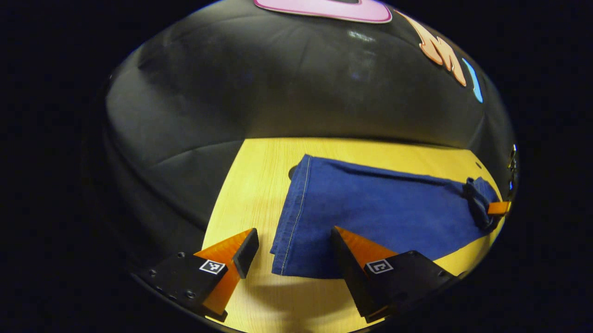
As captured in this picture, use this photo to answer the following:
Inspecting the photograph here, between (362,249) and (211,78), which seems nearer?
(362,249)

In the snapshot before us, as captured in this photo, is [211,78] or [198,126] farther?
[198,126]

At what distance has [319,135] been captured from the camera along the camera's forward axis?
354 millimetres

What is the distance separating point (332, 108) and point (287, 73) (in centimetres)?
12.8

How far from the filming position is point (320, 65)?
0.209m

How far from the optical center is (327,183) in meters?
0.250

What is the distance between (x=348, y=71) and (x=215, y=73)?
0.863ft

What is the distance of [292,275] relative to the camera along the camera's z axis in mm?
139

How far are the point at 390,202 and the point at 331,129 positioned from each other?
0.741ft

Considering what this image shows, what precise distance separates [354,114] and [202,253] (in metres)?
0.367

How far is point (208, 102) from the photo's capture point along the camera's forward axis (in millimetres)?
259

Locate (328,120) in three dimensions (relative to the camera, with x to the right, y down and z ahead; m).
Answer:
(0.074, -0.124, 0.314)

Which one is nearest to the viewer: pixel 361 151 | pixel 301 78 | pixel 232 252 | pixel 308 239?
pixel 232 252

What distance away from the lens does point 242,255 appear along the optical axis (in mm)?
100

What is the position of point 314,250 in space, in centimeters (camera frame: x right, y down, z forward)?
(2.4, 12.1, 16.6)

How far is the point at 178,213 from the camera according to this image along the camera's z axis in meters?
0.373

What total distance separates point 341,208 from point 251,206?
141 mm

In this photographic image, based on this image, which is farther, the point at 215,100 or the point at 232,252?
the point at 215,100

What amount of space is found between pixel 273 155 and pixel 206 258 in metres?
0.265

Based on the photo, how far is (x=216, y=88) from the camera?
0.772 ft

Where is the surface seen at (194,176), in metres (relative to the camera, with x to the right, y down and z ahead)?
(-0.313, 0.027, 0.381)

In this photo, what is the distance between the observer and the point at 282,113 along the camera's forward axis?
30.1 cm

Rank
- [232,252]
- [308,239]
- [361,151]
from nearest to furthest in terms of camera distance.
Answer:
[232,252] < [308,239] < [361,151]
